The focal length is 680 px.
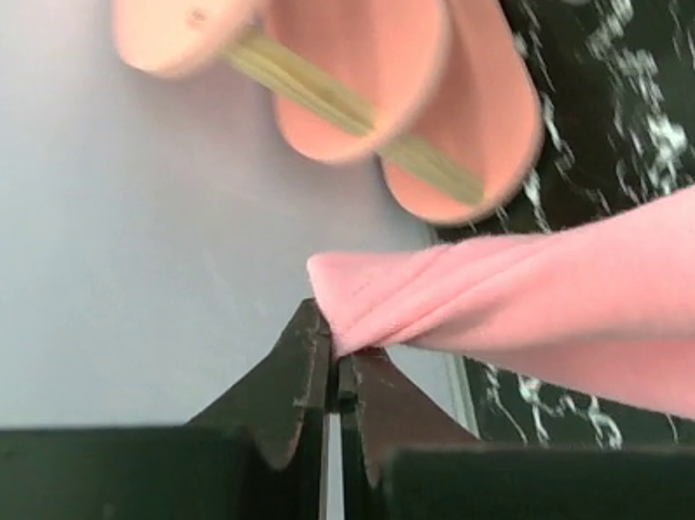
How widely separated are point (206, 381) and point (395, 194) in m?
0.327

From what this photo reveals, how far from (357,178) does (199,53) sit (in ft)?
1.028

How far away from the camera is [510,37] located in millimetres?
674

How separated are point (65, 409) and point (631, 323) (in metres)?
0.338

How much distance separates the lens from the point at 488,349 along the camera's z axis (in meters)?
0.125

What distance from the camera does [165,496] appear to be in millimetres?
32

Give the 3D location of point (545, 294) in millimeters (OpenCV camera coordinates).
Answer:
(35, 6, 121)

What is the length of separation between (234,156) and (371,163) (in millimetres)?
212

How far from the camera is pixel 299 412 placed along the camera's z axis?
83 millimetres

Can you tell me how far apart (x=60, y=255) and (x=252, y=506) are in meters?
0.405

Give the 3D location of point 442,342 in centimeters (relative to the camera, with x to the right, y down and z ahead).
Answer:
(1.7, 1.5, 12.2)

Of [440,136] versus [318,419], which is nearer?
[318,419]

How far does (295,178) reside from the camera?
62.1 centimetres

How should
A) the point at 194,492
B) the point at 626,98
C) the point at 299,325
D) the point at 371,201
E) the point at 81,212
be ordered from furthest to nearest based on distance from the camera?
the point at 371,201 → the point at 626,98 → the point at 81,212 → the point at 299,325 → the point at 194,492

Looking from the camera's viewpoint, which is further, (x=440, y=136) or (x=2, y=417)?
(x=440, y=136)

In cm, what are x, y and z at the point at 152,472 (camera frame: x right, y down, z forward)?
(-0.9, 1.0, 3.3)

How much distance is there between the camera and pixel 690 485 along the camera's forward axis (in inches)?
1.28

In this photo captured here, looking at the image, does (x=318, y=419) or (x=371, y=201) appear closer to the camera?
(x=318, y=419)

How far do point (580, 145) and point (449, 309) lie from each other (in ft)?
1.812

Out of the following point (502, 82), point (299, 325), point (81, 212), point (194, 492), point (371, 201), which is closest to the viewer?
point (194, 492)

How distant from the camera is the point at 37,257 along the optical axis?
15.65 inches

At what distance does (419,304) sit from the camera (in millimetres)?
120

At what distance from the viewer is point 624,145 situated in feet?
1.949
